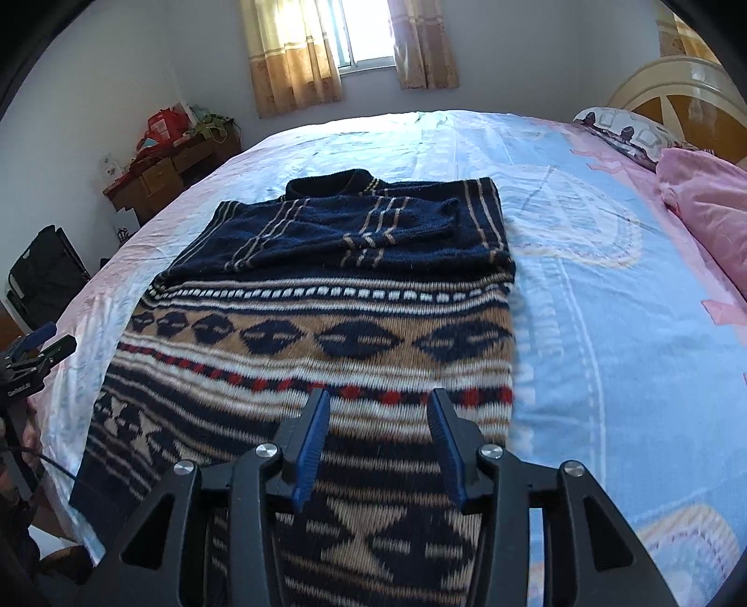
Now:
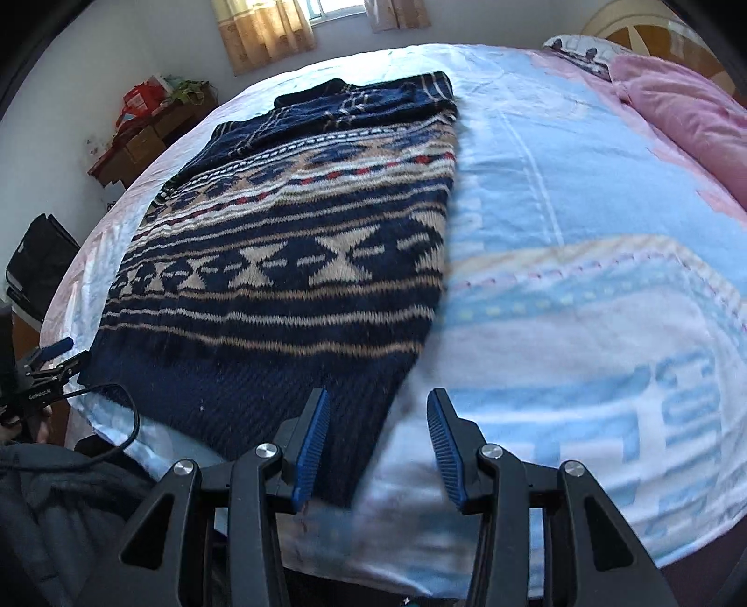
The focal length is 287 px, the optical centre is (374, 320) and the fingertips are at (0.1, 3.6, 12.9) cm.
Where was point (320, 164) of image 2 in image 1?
[334, 357]
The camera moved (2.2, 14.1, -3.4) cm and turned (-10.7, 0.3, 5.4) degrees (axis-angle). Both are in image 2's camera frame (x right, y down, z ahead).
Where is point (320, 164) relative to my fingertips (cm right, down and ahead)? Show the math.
In image 1: (334, 357)
Lens distortion: too large to triangulate
Estimated depth ≈ 24.0 cm
Right of the camera ≈ -5.2 cm
Down from the camera ≈ -14.9 cm
From the fingertips = (right, down, depth) - fingertips = (-5.2, -14.9, 24.0) - (0.1, 3.6, 12.9) = (-5.3, -18.5, 11.1) cm
Between the fingers? no
